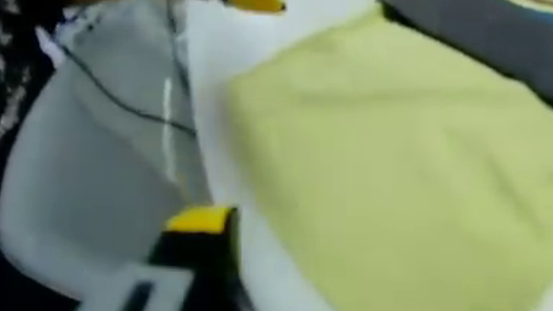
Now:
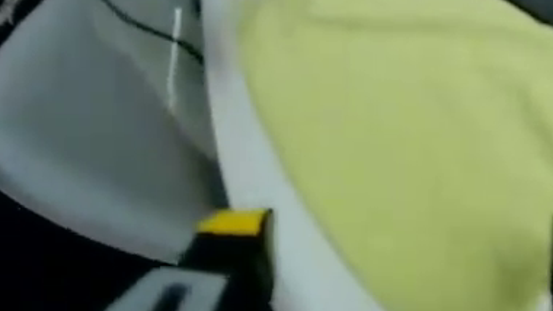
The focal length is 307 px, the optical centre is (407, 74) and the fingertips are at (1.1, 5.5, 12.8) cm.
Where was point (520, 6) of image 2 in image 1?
[485, 62]
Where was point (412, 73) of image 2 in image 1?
[386, 147]
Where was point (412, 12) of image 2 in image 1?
[383, 82]
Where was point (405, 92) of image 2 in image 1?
[381, 166]
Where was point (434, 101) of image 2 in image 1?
[408, 172]
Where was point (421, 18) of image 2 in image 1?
[391, 88]
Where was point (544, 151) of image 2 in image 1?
[512, 211]
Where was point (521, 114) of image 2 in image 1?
[490, 177]
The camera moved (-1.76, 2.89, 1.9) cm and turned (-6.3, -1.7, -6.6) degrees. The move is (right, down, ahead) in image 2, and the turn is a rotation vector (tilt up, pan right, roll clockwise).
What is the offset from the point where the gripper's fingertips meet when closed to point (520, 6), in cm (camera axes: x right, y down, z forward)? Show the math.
In image 1: (485, 62)
Lens distortion: too large to triangulate
Estimated depth ≈ 26.1 cm
Right of the camera ≈ 10.3 cm
Down from the camera ≈ -6.2 cm
Offset = (right, down, depth) - fingertips = (10.3, -6.2, 26.1) - (1.1, 5.5, 12.8) = (9.2, -11.7, 13.3) cm
Between the fingers? no
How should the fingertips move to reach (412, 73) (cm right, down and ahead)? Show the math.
In image 1: (386, 147)
Lens distortion: small
Corrected for the turn = (386, 147) rotated by (6.3, 1.7, 6.6) degrees = (389, 110)
Shift in y = 110 - 73 = 37 px
Pixels from centre = 110 - 74 = 36 px
Depth = (focal length * move down - pixels from centre * move ahead) / shift = (307 * 2.89 - 36 * 1.9) / 37 = (887.23 - 68.4) / 37 = 818.83 / 37 = 22.1 cm
Right of the camera = (x - centre x) * depth / focal length = (412 - 407) * 22.1 / 307 = 0.4 cm
Down from the camera = (y - centre y) * depth / focal length = (73 - 74) * 22.1 / 307 = -0.1 cm
Offset = (right, down, depth) - fingertips = (0.4, -0.1, 22.1) - (1.1, 5.5, 12.8) = (-0.7, -5.6, 9.3) cm
Between the fingers? no
